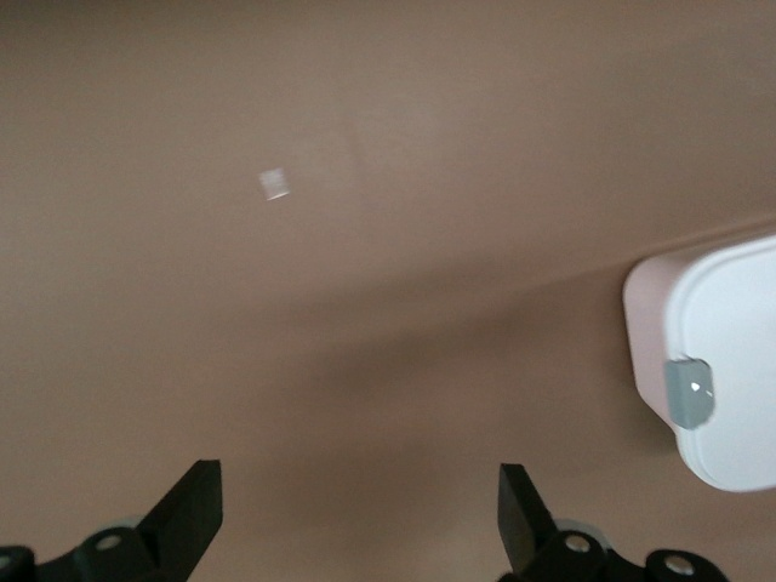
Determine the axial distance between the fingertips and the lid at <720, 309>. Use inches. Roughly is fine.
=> It's 9 in.
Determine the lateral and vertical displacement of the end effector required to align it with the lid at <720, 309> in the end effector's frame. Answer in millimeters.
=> Shift 292 mm to the right and 30 mm up.
